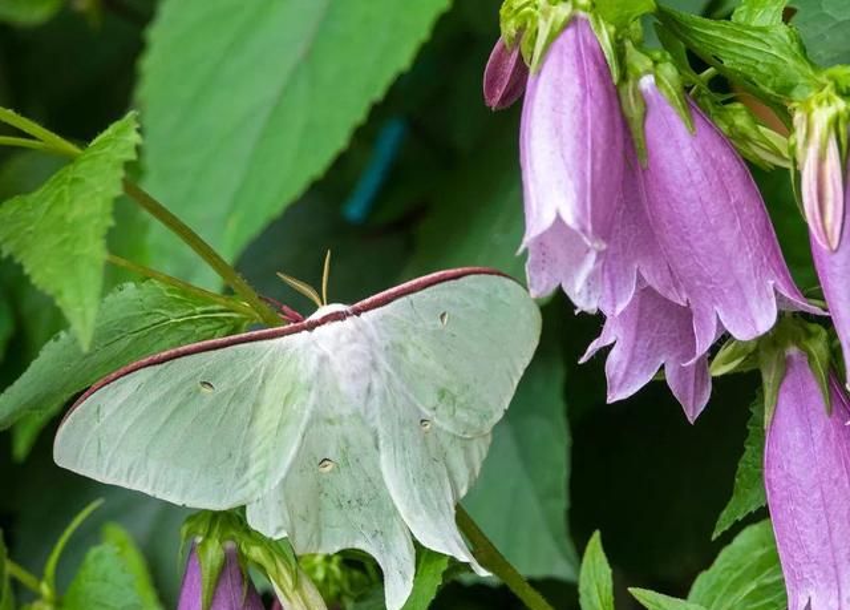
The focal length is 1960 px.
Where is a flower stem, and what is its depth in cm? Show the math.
Pixel: (203, 251)
Edges: (125, 180), (282, 323)
Span in the image = √((282 - 125)² + (323 - 180)²) = 212 px
Real span ≈ 4.5 cm
Distance = focal length × real span / span in the image = 1960 × 4.5 / 212 = 41.6 cm
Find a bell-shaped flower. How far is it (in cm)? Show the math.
Pixel: (570, 162)
Edges: (578, 13), (578, 306)
Span in the image = 306 - 13 = 293 px
Real span ≈ 5.6 cm
Distance = focal length × real span / span in the image = 1960 × 5.6 / 293 = 37.5 cm
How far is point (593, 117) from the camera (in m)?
0.376
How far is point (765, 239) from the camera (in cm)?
39.3
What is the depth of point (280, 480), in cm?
40.0
